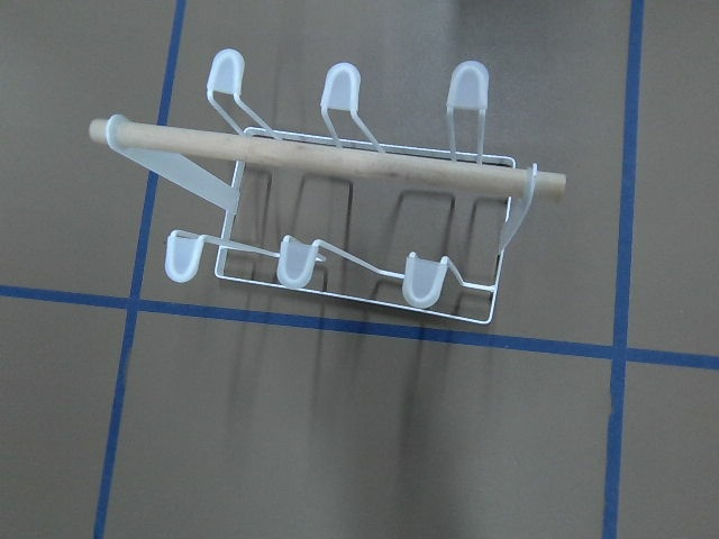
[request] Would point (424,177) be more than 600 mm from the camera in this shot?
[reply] no
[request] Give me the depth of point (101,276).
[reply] 463 mm
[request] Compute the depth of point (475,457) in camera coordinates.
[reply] 393 mm
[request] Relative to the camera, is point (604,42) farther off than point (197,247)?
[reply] yes
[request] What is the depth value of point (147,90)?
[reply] 478 mm
